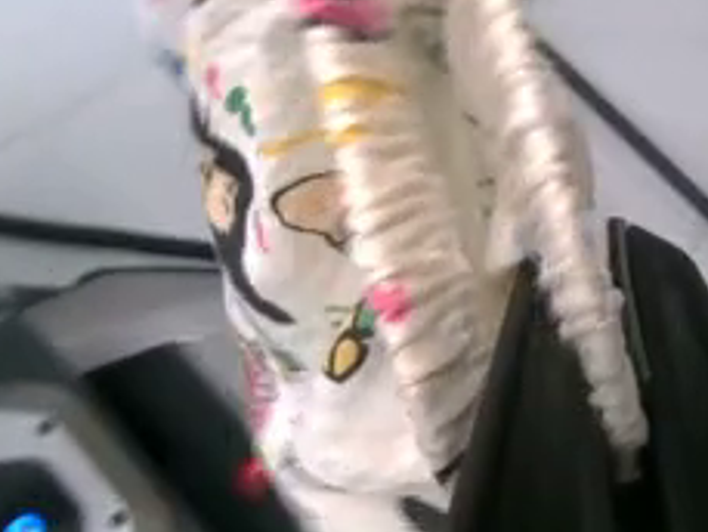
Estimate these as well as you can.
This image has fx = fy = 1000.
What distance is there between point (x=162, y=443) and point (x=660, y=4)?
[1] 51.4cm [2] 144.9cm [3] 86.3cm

3

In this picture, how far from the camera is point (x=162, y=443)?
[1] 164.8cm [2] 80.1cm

2

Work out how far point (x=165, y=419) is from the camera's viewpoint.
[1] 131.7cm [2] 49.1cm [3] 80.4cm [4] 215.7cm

3

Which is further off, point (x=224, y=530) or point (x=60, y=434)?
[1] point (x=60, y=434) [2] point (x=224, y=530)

2

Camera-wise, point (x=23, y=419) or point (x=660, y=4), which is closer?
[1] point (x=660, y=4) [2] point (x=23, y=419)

2

